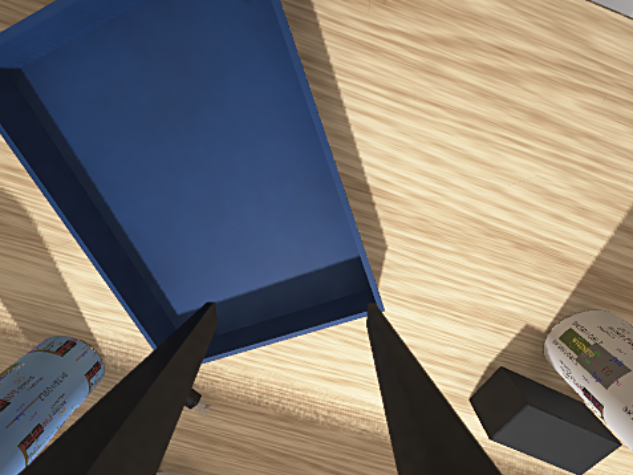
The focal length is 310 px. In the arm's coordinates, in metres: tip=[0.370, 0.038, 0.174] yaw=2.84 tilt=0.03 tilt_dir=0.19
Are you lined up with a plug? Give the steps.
Plug: at (198, 402)
Spot straight below the gripper: (305, 232)
Offset right in the image ~ -0.109 m
Offset up in the image ~ -0.179 m
Image right, in the arm's axes = (cos(yaw), sin(yaw)) = (cos(2.84), sin(2.84)) = (-0.955, 0.297)
Image up, in the arm's axes = (-sin(yaw), cos(yaw)) = (-0.297, -0.955)
Move = offset right * image right + offset up * image up = -0.109 * (-0.955, 0.297) + (-0.179) * (-0.297, -0.955) = (0.157, 0.139) m
New position = tip + move = (0.370, 0.038) + (0.157, 0.139) = (0.527, 0.177) m
Length of the move = sqrt(0.157**2 + 0.139**2) = 0.210 m
Lined up (within 0.02 m)? 0.210 >= 0.02, so no
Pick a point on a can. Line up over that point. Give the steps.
Can: at (607, 372)
Spot straight below the gripper: (305, 232)
Offset right in the image ~ 0.215 m
Offset up in the image ~ -0.082 m
Image right, in the arm's axes = (cos(yaw), sin(yaw)) = (cos(2.84), sin(2.84)) = (-0.955, 0.297)
Image up, in the arm's axes = (-sin(yaw), cos(yaw)) = (-0.297, -0.955)
Move = offset right * image right + offset up * image up = 0.215 * (-0.955, 0.297) + (-0.082) * (-0.297, -0.955) = (-0.181, 0.142) m
New position = tip + move = (0.370, 0.038) + (-0.181, 0.142) = (0.189, 0.180) m
Length of the move = sqrt((-0.181)**2 + 0.142**2) = 0.230 m
Lined up already (within 0.02 m)? 0.230 >= 0.02, so no
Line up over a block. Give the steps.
Block: at (542, 422)
Spot straight below the gripper: (305, 232)
Offset right in the image ~ 0.199 m
Offset up in the image ~ -0.151 m
Image right, in the arm's axes = (cos(yaw), sin(yaw)) = (cos(2.84), sin(2.84)) = (-0.955, 0.297)
Image up, in the arm's axes = (-sin(yaw), cos(yaw)) = (-0.297, -0.955)
Move = offset right * image right + offset up * image up = 0.199 * (-0.955, 0.297) + (-0.151) * (-0.297, -0.955) = (-0.145, 0.203) m
New position = tip + move = (0.370, 0.038) + (-0.145, 0.203) = (0.225, 0.241) m
Length of the move = sqrt((-0.145)**2 + 0.203**2) = 0.249 m
Lined up already (within 0.02 m)? 0.249 >= 0.02, so no
